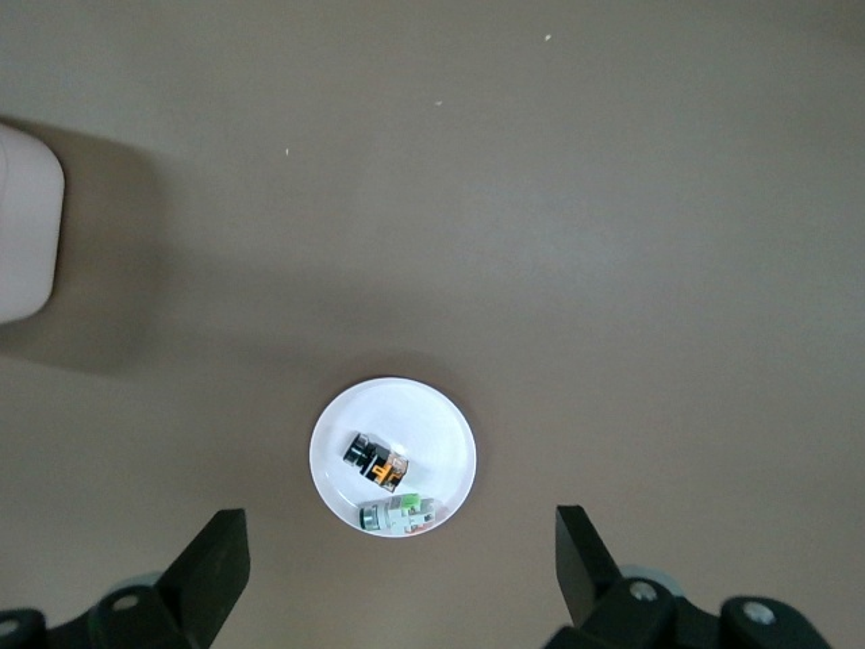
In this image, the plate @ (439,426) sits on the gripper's right.
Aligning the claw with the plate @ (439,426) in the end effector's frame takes 1.9 centimetres right and 9.9 centimetres down.
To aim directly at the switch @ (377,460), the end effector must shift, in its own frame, down.
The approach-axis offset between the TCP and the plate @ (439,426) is 40.8 centimetres.
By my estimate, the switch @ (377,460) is 55.7 centimetres from the camera.
